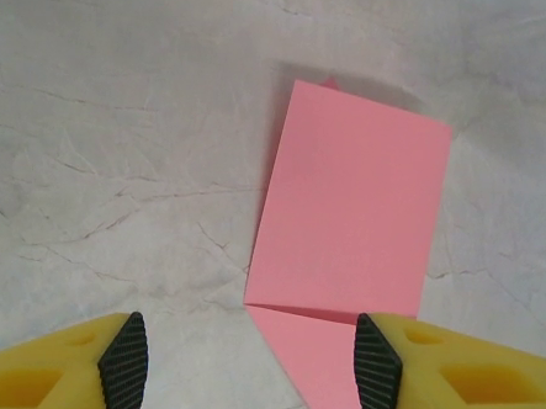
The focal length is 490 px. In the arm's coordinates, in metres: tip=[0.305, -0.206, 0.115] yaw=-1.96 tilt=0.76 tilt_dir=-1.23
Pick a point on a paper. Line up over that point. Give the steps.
Paper: pixel (342, 251)
Where the gripper would land: (91, 261)
Offset right in the picture: about 0.117 m
Offset up in the picture: about -0.008 m, after correcting for the viewing angle (in raw pixels, the point is above the landing spot)
Picture right, in the arm's axes = (cos(yaw), sin(yaw)) = (cos(-1.96), sin(-1.96)) = (-0.379, -0.925)
Picture up, in the arm's axes = (-sin(yaw), cos(yaw)) = (0.925, -0.379)
Move = offset right * picture right + offset up * picture up = 0.117 * (-0.379, -0.925) + (-0.008) * (0.925, -0.379) = (-0.052, -0.105) m
New position = tip + move = (0.305, -0.206) + (-0.052, -0.105) = (0.253, -0.311) m
Length of the move = sqrt((-0.052)^2 + (-0.105)^2) = 0.117 m
Lined up before moving (within 0.02 m)? 0.117 >= 0.02, so no
